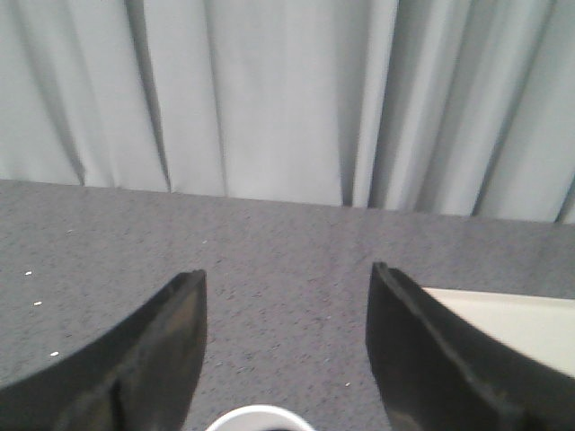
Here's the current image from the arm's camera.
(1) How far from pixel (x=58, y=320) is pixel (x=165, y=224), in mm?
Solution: 197
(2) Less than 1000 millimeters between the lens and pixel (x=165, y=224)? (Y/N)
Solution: Y
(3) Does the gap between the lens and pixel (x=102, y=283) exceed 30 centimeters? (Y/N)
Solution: Y
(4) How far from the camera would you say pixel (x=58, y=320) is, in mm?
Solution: 485
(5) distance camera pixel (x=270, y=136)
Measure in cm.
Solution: 66.1
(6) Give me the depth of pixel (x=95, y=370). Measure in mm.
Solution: 69
